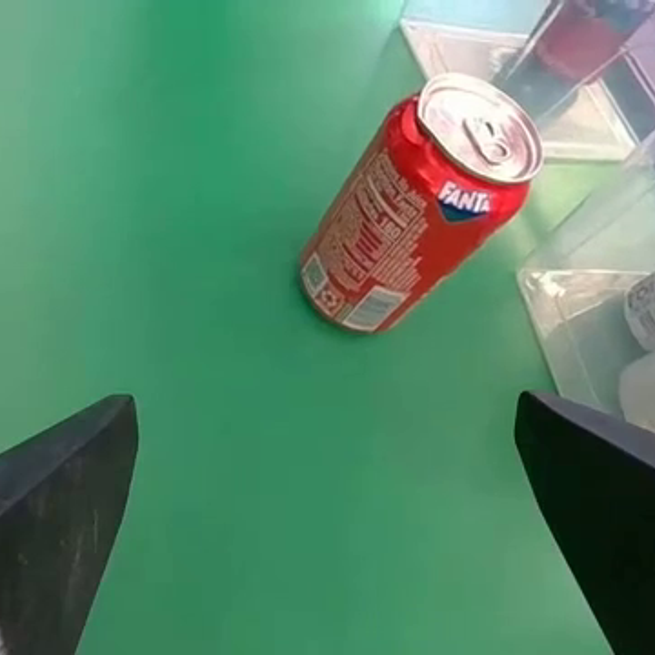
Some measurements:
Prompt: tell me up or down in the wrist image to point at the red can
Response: Up.

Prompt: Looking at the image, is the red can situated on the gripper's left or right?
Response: Right.

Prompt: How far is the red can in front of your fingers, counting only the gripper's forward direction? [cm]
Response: Something like 12.9 centimeters.

